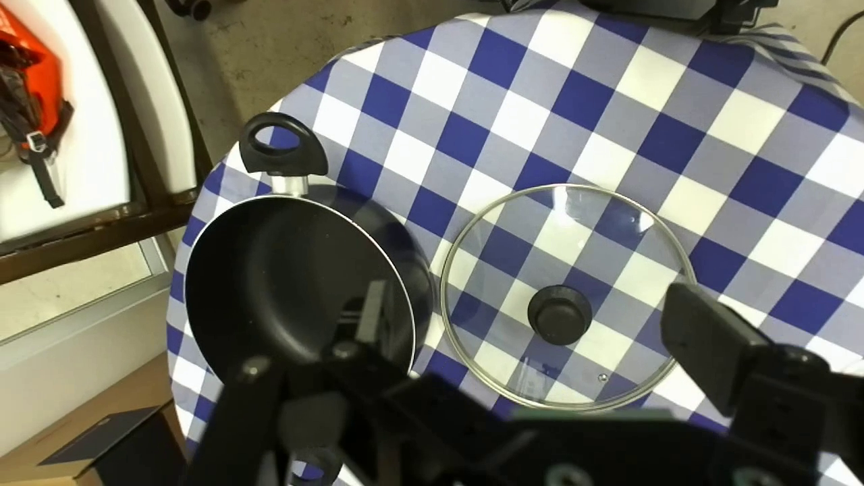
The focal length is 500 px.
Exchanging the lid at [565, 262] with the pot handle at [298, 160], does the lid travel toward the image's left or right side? left
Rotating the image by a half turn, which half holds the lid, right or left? left
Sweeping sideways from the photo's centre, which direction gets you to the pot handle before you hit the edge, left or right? left
